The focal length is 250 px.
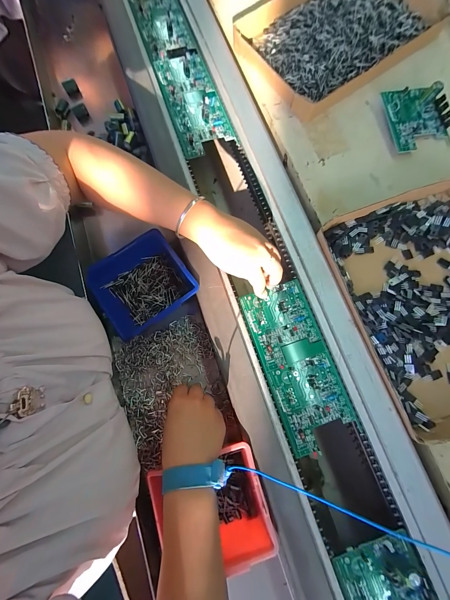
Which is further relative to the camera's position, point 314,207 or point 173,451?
point 314,207

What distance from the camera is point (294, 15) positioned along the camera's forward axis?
0.47 metres

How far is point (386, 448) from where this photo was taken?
0.31 meters

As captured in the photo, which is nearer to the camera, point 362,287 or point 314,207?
point 362,287

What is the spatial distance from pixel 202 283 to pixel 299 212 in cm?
18.9

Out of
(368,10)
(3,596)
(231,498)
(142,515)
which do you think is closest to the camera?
(3,596)

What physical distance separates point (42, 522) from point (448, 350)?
0.48 meters

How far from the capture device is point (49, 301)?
24.5 centimetres

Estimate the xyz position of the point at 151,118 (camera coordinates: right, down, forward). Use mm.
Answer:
(-130, -315, 424)

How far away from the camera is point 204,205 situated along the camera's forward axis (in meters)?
0.29

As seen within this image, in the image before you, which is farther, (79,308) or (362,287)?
(362,287)

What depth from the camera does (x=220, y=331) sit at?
13.16 inches

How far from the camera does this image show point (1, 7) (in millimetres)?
629

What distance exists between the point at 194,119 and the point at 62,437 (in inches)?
19.64

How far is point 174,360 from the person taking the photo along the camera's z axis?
1.237 feet

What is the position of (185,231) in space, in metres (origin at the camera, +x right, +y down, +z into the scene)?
(-0.050, -0.086, 0.307)

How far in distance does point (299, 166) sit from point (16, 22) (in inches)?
35.65

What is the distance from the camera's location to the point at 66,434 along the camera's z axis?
21.3cm

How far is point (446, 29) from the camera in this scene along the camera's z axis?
0.45 metres

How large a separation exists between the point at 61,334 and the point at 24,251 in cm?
9.3

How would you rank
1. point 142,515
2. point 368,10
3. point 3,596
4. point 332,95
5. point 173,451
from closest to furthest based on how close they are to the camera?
point 3,596
point 173,451
point 142,515
point 332,95
point 368,10

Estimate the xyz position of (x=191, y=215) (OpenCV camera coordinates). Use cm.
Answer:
(-4.2, -10.1, 29.6)

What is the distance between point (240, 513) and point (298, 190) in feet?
1.61
